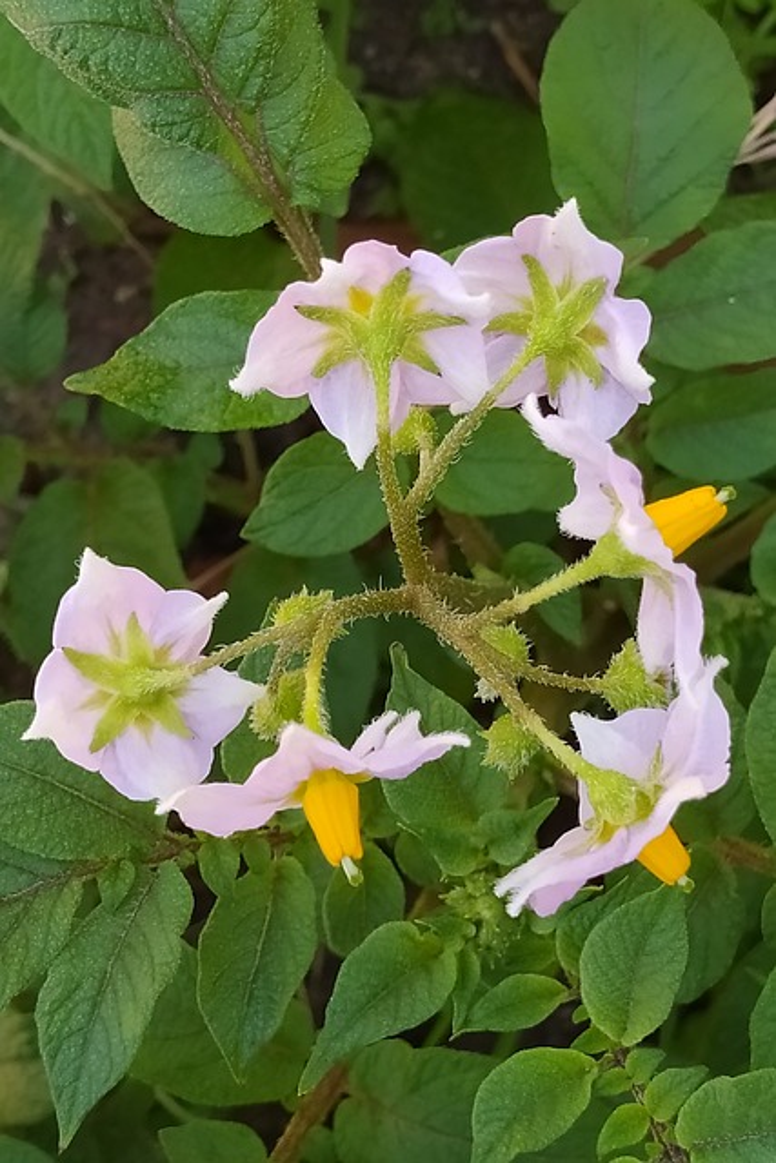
> please estimate depth for the green star-shaped flower center at column 378, row 328
208 mm
> How far from the camera would you say the spot at pixel column 311, row 86 is?
237 mm
> Camera-to-flower cluster range?
219 mm
> What's the 3D distance the yellow anther cone at column 333, row 815 to the five-petaled flower at column 317, row 784?
3 mm
> Find the distance between the green star-shaped flower center at column 378, row 328 and the flower cluster at column 366, row 398.
12 mm
> How far from the camera would you say the five-petaled flower at column 317, row 784 is?
206 mm
